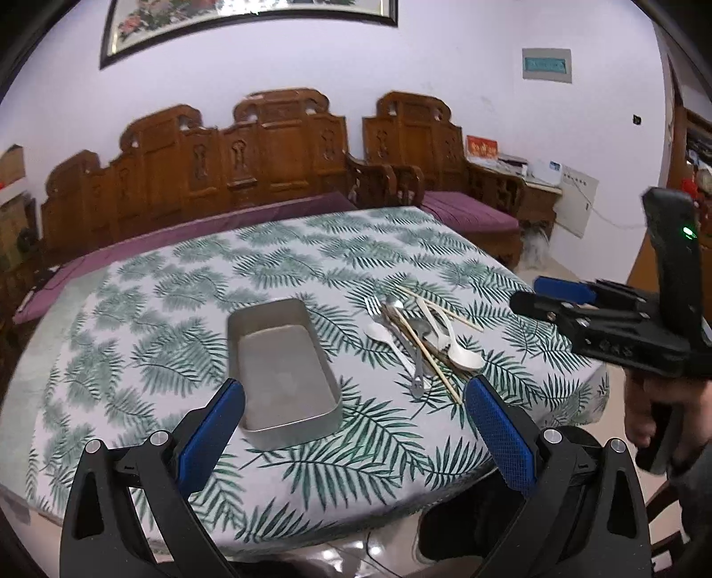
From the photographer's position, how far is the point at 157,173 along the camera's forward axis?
1068mm

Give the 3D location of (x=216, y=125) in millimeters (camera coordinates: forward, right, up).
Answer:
(1105, -750, 957)

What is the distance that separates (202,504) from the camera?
20.4cm

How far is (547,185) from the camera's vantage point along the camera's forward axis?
4.372ft

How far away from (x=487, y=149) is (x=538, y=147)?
0.427 meters

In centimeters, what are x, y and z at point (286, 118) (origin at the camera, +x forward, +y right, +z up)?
(119.6, -37.1, 99.4)

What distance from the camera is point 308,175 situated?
1354 millimetres

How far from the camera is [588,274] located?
1340 millimetres

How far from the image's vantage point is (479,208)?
4.255 feet

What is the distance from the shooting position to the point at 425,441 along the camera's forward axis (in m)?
0.284

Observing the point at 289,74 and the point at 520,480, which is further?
the point at 289,74

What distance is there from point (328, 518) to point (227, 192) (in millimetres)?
1458

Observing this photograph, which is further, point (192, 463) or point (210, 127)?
point (210, 127)

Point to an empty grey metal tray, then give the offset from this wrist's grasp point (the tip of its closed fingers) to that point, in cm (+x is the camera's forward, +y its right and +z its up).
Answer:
(285, 369), offset (23.6, -9.8, -5.9)

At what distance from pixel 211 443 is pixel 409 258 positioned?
1.981ft

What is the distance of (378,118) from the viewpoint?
52.58 inches

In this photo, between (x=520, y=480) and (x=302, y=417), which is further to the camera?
(x=302, y=417)

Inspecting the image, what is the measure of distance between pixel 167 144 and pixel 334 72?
1002 millimetres
